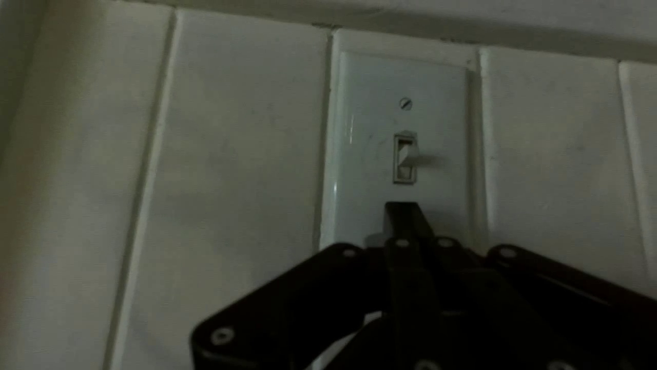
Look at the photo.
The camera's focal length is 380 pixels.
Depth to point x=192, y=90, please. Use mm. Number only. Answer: 187
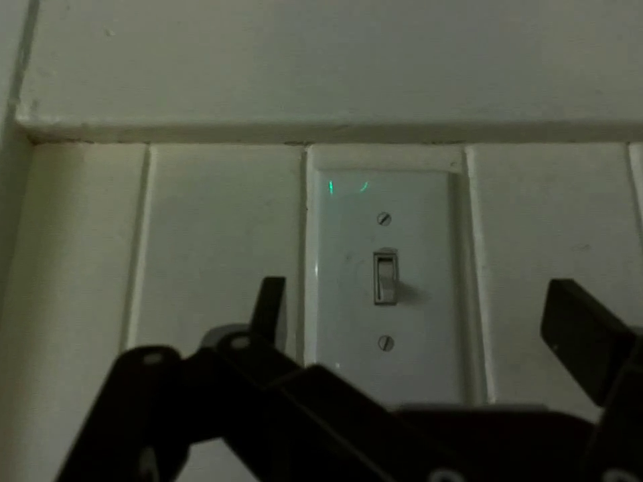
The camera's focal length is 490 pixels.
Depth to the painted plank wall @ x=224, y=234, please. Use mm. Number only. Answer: 245
